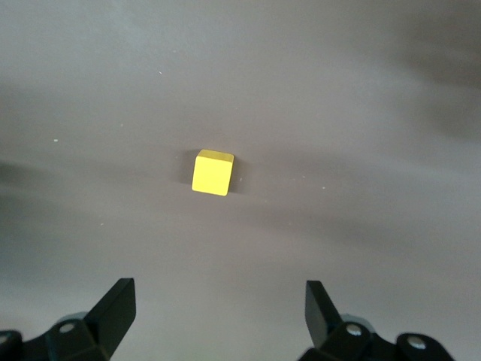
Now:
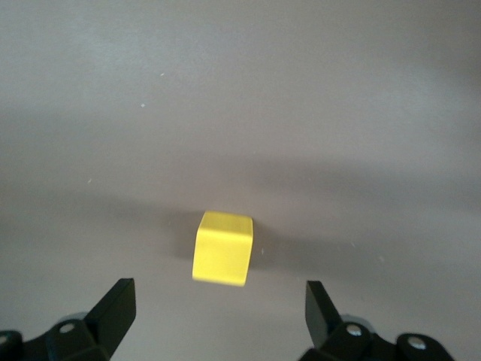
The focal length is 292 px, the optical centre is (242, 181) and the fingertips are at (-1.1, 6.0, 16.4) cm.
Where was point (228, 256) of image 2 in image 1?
[215, 175]
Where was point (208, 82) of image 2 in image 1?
[206, 58]
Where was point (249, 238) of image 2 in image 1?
[230, 163]
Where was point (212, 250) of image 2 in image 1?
[205, 171]
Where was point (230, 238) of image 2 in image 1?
[218, 162]
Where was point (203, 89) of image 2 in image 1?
[202, 63]
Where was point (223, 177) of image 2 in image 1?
[214, 126]
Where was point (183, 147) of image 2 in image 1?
[187, 103]
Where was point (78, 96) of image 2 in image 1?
[115, 64]
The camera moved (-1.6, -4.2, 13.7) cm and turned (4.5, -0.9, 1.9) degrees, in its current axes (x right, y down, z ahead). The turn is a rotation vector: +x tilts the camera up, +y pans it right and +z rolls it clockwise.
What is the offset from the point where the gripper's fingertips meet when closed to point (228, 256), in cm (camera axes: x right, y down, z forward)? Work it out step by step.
Match in image 1: (215, 175)
Lens distortion: small
Without the rotation = (215, 175) rotated by (-4.5, 0.9, -1.9) degrees = (220, 199)
Disparity in y = 199 - 256 = -57 px
Pixels from centre = 199 - 181 = 18 px
Depth = (focal length * move down - pixels from centre * move ahead) / disparity = (292 * (-4.2) - 18 * 13.7) / (-57) = (-1226.4 - 246.6) / (-57) = -1473 / (-57) = 25.8 cm
Right of the camera = (x - centre x) * depth / focal length = (228 - 242) * 25.8 / 292 = -1.2 cm
Down from the camera = (y - centre y) * depth / focal length = (256 - 181) * 25.8 / 292 = 6.6 cm
From the fingertips = (right, down, depth) - fingertips = (-1.2, 6.6, 25.8) - (-1.1, 6.0, 16.4) = (-0.1, 0.6, 9.4) cm
Would the fingertips close on that exact spot? no
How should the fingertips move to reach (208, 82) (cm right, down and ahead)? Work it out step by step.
Match in image 1: (206, 58)
Lens distortion: small
Without the rotation = (206, 58) rotated by (-4.5, 0.9, -1.9) degrees = (208, 86)
Disparity in y = 86 - 82 = 4 px, too small to triangulate
Depth by eye: about 26.9 cm
Right of the camera = (x - centre x) * depth / focal length = (208 - 242) * 26.9 / 292 = -3.1 cm
Down from the camera = (y - centre y) * depth / focal length = (82 - 181) * 26.9 / 292 = -9.1 cm
From the fingertips = (right, down, depth) - fingertips = (-3.1, -9.1, 26.9) - (-1.1, 6.0, 16.4) = (-2.0, -15.1, 10.5) cm
Would the fingertips close on that exact spot? no
